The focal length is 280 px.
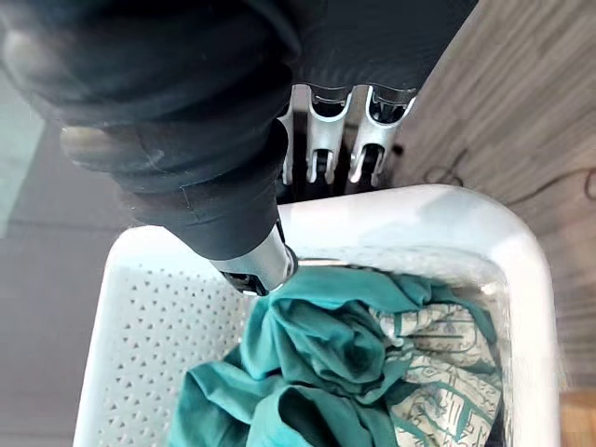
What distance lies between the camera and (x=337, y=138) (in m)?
0.13

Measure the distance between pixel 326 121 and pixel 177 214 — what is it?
0.08 m

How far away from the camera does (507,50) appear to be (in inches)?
34.57

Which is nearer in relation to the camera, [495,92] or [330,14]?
[330,14]

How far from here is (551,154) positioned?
0.73 m

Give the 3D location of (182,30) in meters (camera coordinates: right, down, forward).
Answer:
(-0.015, -0.028, 0.039)

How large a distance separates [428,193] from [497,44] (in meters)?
1.19

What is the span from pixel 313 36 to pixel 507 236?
97 millimetres

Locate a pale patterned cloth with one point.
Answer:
[439, 373]

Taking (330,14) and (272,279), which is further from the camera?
(272,279)

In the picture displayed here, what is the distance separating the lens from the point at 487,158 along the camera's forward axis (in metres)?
0.94

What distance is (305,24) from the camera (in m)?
0.06

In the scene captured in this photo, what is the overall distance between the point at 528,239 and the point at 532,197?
2.920 feet

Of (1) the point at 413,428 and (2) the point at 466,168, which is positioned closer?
(1) the point at 413,428

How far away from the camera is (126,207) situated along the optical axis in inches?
2.48

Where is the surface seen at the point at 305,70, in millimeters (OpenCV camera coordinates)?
(4, -41, 71)

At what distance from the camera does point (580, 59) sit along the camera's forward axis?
2.156 ft

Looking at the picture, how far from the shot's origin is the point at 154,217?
2.52 inches
